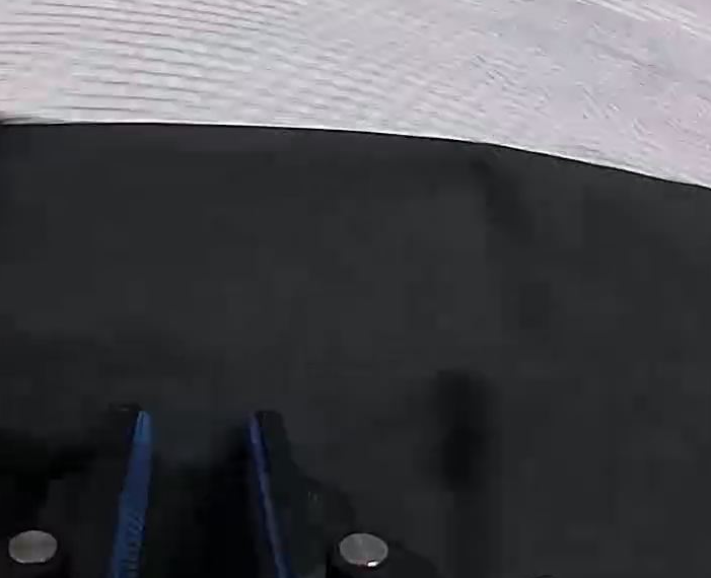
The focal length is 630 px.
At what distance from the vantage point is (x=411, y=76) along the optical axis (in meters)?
0.27

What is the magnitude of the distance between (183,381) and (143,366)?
11mm

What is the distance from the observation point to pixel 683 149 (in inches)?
13.70

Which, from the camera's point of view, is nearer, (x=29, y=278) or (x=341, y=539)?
(x=341, y=539)

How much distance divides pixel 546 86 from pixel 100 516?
30.9 centimetres

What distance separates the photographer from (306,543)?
9.1cm

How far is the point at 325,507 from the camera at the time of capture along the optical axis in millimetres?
102

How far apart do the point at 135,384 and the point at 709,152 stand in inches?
15.11

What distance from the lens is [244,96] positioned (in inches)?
8.93

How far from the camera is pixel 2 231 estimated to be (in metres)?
0.16

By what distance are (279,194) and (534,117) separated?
0.520 feet

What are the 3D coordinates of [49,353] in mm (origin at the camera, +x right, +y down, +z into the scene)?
(-76, 16, 143)

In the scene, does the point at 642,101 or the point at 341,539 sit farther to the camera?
the point at 642,101

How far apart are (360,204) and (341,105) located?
56 mm

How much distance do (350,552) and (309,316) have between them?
95 mm

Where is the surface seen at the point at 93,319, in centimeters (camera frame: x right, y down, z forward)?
(-6.7, 0.8, 15.2)

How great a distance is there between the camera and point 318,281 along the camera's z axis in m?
0.19

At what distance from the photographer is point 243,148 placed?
204 mm

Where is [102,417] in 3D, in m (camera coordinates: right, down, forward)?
(-0.059, 0.031, 0.138)

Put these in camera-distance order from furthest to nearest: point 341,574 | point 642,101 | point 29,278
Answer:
point 642,101, point 29,278, point 341,574

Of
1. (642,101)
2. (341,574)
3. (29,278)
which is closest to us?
(341,574)

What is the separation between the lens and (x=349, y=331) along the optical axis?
18.1 centimetres
